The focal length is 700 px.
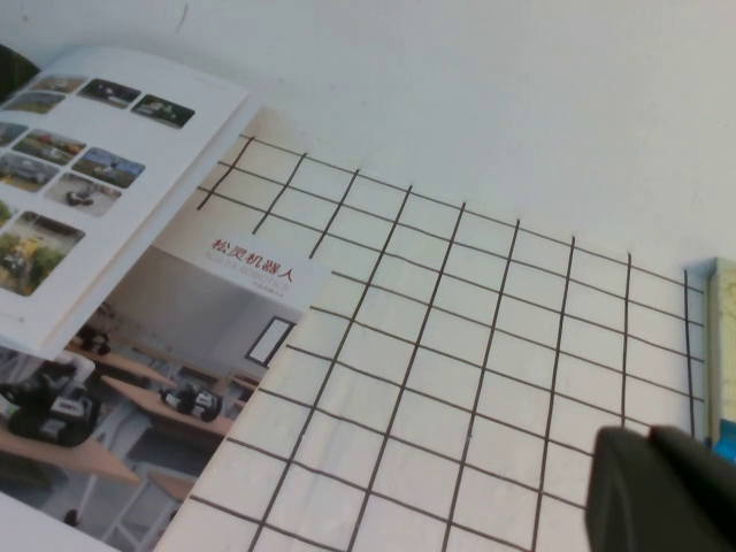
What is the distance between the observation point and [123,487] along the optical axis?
0.37 m

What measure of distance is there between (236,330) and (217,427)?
7.2cm

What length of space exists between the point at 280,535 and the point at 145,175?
0.823 ft

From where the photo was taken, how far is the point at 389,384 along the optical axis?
452mm

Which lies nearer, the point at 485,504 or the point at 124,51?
the point at 485,504

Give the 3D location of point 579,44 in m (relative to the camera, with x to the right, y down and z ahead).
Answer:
(0.147, -0.170, 0.483)

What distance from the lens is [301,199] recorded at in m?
0.56

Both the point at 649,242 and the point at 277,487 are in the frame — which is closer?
the point at 277,487

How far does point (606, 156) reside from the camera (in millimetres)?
537

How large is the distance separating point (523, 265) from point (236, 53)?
28.3 centimetres

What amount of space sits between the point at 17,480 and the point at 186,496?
0.09 metres

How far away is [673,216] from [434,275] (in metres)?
0.20

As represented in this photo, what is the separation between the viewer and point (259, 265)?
0.50 meters

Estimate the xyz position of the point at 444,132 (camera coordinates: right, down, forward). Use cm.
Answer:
(6.3, -12.7, 55.7)

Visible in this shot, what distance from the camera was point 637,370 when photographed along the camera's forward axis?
504 millimetres

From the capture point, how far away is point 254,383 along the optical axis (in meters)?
0.43

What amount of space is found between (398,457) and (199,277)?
0.18 metres

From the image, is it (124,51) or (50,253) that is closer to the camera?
(50,253)

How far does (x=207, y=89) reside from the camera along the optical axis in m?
0.55

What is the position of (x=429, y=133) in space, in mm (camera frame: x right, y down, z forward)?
(51, -127, 561)

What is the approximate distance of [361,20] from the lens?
1.671 ft
